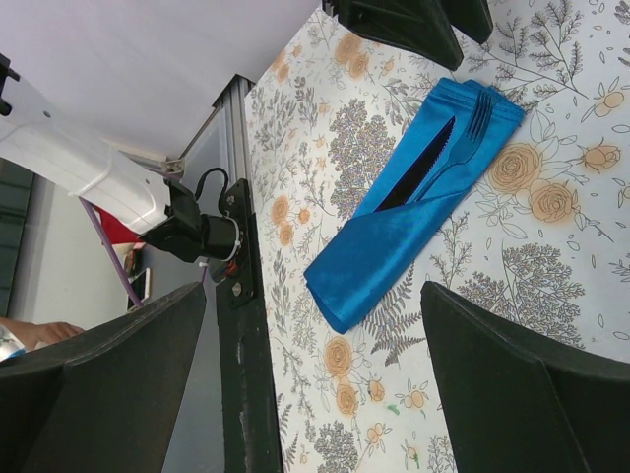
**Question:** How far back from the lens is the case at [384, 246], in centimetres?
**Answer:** 34.8 cm

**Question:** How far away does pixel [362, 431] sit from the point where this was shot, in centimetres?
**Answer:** 35.4 cm

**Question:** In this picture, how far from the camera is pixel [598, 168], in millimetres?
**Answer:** 249 mm

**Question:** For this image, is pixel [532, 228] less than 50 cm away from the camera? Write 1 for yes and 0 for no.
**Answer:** 1

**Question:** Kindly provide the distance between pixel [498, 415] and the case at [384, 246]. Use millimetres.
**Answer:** 264 mm

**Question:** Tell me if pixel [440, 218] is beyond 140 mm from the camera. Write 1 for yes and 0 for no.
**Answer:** 1

